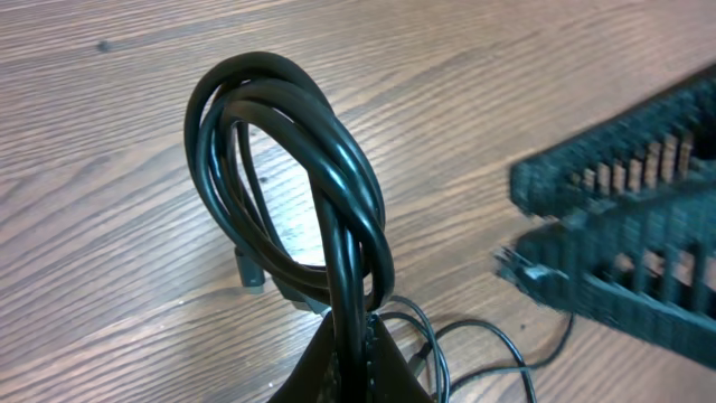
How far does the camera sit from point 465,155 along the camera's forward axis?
1.142 ft

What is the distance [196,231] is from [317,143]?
0.237 m

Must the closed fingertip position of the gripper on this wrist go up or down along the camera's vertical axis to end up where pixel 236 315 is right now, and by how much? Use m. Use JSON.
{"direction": "down", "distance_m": 0.050}

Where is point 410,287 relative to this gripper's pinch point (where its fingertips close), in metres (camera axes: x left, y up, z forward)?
(-0.044, -0.038, 0.210)

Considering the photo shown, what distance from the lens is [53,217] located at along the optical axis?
0.826ft

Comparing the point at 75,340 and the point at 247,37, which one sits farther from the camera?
the point at 247,37

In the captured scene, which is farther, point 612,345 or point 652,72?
point 652,72

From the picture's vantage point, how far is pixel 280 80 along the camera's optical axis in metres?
0.085

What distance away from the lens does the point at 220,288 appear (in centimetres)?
26.9

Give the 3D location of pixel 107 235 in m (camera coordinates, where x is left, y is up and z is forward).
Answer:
(0.179, -0.024, 0.258)

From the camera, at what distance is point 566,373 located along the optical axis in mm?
323

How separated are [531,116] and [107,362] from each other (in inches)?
16.67

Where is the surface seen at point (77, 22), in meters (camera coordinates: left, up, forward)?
(0.224, 0.142, 0.286)

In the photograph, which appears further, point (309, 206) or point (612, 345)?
point (612, 345)

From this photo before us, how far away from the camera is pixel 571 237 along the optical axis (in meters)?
0.077

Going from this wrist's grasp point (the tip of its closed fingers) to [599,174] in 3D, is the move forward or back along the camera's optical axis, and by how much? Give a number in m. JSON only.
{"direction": "forward", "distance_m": 0.028}

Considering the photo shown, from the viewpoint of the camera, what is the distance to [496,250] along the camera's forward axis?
33.3 centimetres

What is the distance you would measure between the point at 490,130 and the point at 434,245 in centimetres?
13.4

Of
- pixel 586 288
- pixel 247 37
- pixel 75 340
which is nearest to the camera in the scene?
pixel 586 288

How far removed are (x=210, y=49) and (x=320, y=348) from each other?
1.015 ft

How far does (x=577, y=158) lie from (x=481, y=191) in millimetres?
226

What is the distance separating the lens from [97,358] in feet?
0.787

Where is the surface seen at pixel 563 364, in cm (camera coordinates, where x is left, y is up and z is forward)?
(-18.4, -14.6, 32.4)

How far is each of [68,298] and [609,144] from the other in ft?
1.038

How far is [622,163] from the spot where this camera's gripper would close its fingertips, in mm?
103

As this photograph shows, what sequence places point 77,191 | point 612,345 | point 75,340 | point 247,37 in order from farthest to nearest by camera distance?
1. point 612,345
2. point 247,37
3. point 77,191
4. point 75,340

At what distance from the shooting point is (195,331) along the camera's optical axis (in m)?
0.258
